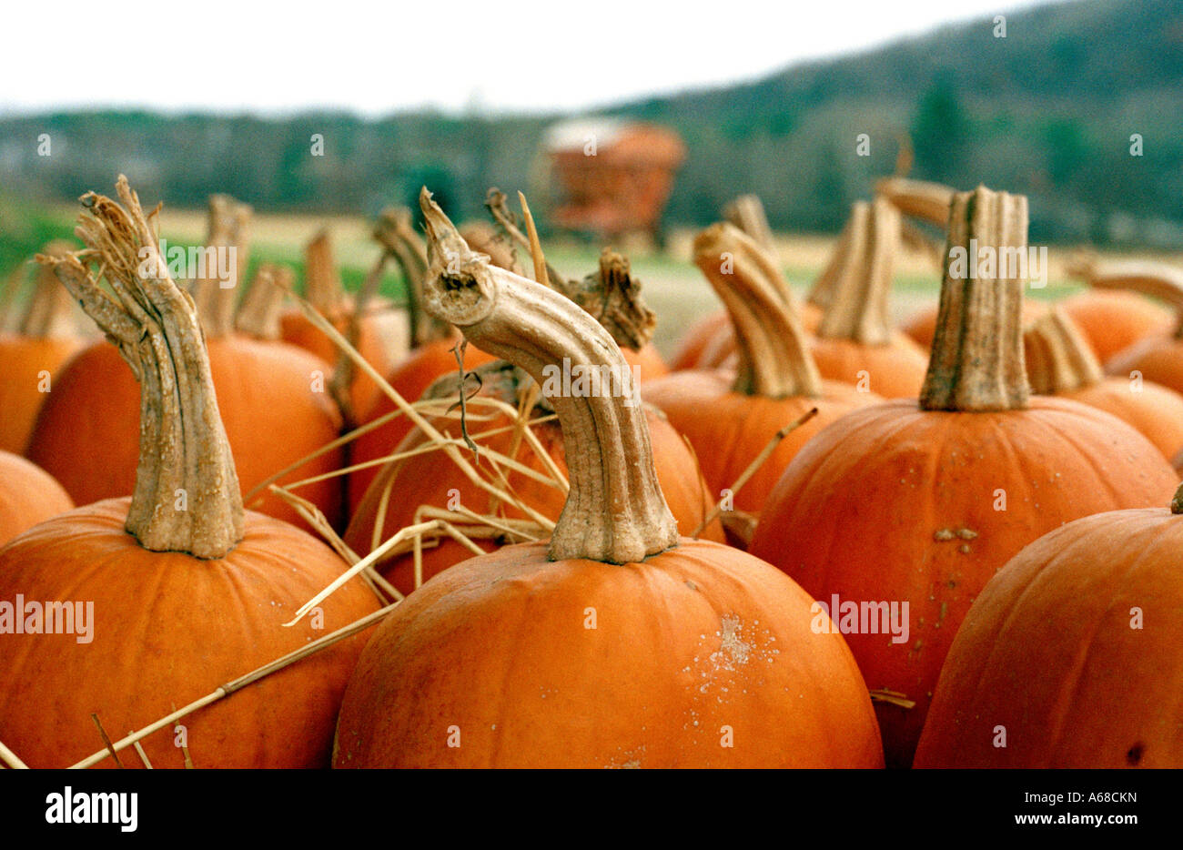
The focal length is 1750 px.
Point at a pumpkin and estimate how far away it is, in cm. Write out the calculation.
Position in the image: (594, 605)
Endpoints: (429, 203), (717, 762)
Size in pixels = sqrt((717 - 429)^2 + (762 - 203)^2) = 629 px
Physical size ≈ 24.1 cm
Depth = focal length * physical size / size in pixels = 1750 * 24.1 / 629 = 67.1 cm
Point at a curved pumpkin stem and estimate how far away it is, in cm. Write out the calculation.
Position in the image: (165, 377)
Endpoints: (101, 196), (211, 554)
Size in pixels = sqrt((211 - 101)^2 + (554 - 196)^2) = 375 px
Physical size ≈ 15.9 cm
Depth = focal length * physical size / size in pixels = 1750 * 15.9 / 375 = 74.2 cm
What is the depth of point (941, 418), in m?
0.856
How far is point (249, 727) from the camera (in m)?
0.739
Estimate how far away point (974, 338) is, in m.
0.855
